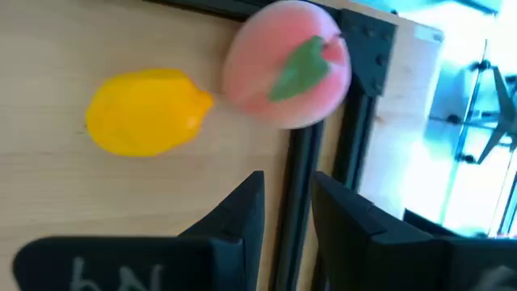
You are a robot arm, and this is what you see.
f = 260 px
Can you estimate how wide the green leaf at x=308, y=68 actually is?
0.019 m
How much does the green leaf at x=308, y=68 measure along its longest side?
0.034 m
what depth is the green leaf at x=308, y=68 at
0.127 m
